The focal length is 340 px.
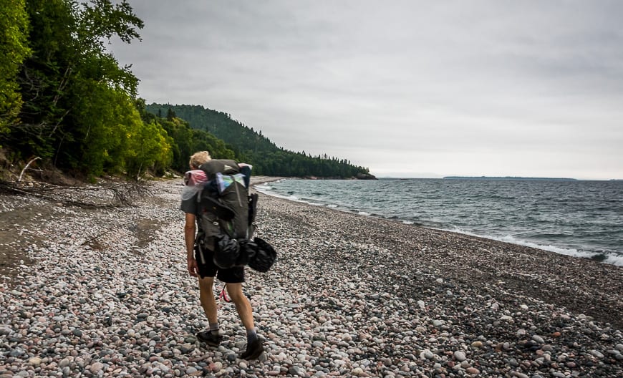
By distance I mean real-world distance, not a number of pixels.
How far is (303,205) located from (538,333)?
35090mm

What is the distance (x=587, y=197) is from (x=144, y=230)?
3556 inches

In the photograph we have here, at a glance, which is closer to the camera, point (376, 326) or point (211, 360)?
point (211, 360)

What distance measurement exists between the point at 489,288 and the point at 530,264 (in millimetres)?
6250

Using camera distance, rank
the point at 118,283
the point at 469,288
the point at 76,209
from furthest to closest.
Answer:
the point at 76,209 > the point at 469,288 > the point at 118,283

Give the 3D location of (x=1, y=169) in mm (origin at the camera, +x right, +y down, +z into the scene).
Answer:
(-18326, -1165, 19969)

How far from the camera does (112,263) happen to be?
9484mm

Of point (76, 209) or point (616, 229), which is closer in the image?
point (76, 209)

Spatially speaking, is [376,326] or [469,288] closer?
[376,326]

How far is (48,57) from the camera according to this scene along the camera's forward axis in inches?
871

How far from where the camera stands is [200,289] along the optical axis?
5367mm

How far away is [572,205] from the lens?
5612cm

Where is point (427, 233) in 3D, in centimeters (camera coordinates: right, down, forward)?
(799, 304, 2333)

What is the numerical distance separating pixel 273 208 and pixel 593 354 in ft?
92.8

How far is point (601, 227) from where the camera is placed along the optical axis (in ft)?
102

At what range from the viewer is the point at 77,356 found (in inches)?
199

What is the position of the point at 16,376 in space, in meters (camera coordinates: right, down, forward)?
(-3.78, 2.40, 4.33)

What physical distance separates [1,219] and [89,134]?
20.9 m

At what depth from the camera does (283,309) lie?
7.88 metres

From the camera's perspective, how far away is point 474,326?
25.2 feet

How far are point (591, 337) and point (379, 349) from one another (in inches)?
190

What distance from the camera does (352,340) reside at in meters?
6.69

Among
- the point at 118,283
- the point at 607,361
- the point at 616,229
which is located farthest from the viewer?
the point at 616,229
